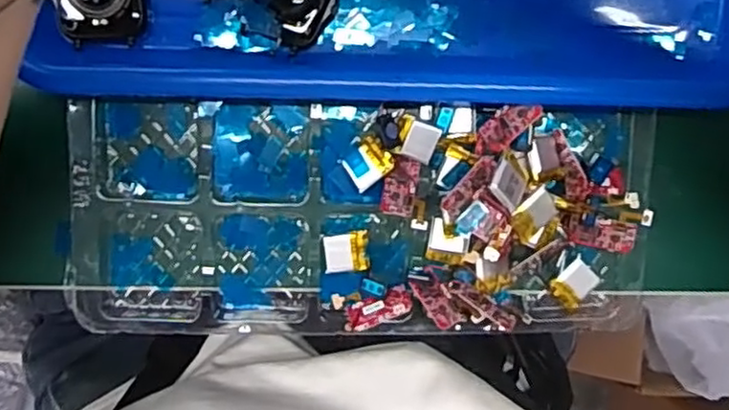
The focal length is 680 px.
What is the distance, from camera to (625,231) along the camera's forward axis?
31.9 cm

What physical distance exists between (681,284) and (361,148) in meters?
0.178

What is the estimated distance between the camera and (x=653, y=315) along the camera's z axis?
80.2 centimetres

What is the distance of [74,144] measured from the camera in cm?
30.3

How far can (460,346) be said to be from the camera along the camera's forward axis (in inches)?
16.61

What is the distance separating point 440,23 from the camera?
0.298 meters

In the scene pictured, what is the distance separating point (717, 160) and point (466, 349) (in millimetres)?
182

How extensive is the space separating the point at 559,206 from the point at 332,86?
0.113m

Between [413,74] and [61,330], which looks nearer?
[413,74]

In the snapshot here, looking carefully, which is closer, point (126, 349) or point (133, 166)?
point (133, 166)

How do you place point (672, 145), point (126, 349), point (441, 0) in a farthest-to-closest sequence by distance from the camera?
point (126, 349), point (672, 145), point (441, 0)

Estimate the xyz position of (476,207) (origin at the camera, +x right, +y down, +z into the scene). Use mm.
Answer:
(50, 1, 300)

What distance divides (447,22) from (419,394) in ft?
0.588

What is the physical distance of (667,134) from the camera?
32.6 cm

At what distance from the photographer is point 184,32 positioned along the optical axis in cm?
29.0

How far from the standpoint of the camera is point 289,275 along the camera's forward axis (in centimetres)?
32.6

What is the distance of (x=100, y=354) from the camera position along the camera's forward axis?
50.6 cm

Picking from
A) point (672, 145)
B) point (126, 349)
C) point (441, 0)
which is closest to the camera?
point (441, 0)

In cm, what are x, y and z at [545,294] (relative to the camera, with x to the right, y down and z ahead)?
(8.9, 4.4, 33.3)

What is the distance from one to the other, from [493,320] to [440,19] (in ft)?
0.446

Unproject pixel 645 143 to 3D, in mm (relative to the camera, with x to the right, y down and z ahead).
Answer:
(130, -29, 317)

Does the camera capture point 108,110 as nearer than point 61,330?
Yes

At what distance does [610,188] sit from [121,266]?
0.766ft
